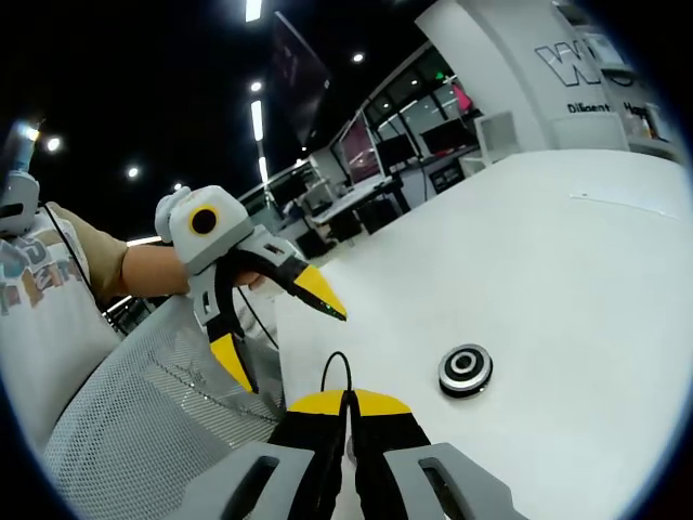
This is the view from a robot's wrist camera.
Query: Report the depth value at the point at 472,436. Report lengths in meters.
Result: 0.108 m
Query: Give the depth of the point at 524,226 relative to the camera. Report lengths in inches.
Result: 10.8 in
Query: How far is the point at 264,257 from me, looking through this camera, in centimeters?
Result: 18.3 cm
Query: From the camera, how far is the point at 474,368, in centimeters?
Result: 13.6 cm
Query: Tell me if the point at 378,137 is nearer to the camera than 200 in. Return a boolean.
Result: True
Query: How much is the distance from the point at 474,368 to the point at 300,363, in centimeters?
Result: 21.2 cm
